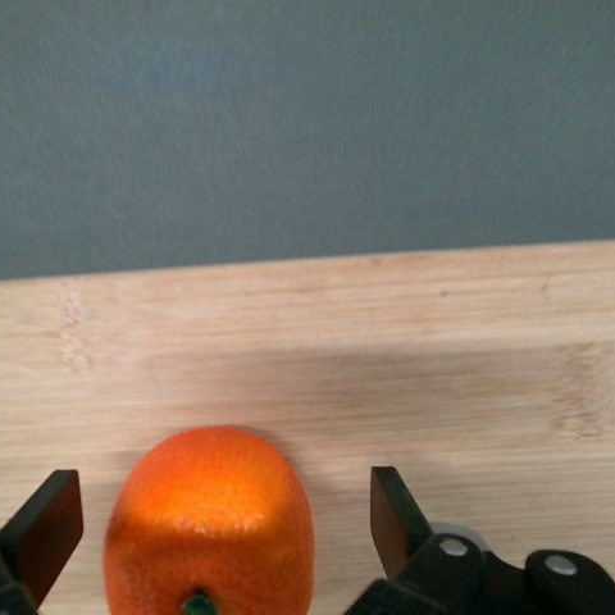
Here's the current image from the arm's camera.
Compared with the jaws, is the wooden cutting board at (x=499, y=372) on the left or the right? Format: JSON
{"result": "right"}
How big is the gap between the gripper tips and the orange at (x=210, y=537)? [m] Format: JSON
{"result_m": 0.031}
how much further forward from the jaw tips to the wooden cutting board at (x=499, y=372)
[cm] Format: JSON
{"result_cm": 1.8}
